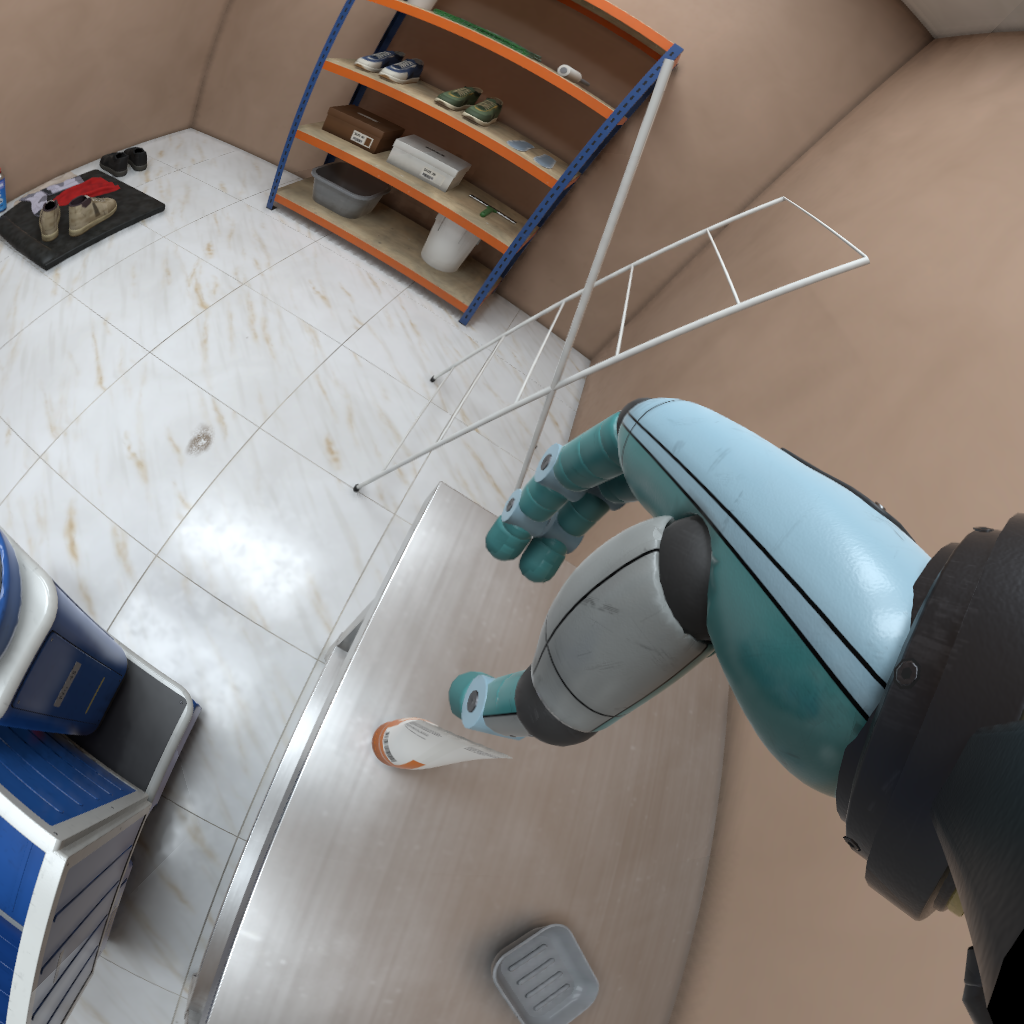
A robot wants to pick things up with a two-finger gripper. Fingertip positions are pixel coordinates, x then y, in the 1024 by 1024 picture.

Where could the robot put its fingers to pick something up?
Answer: [[434, 714], [464, 775]]

